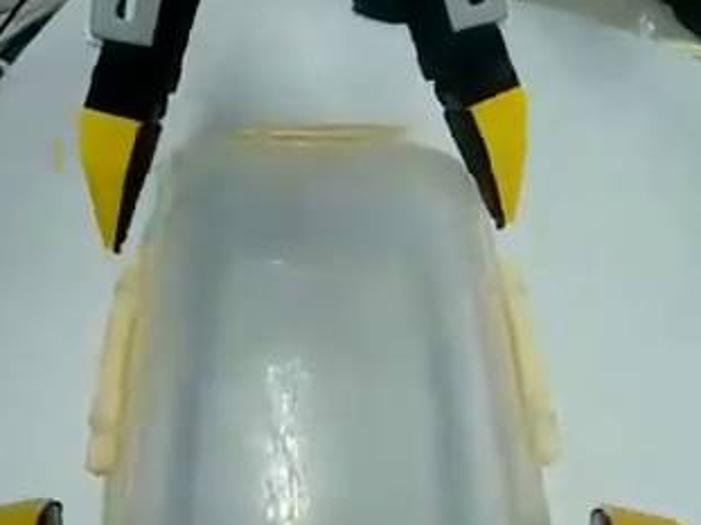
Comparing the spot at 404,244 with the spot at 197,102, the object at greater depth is the spot at 197,102.
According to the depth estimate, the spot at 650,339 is 0.22 m from the camera.
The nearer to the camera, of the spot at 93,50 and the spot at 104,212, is the spot at 104,212.
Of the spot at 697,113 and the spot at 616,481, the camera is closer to the spot at 616,481.
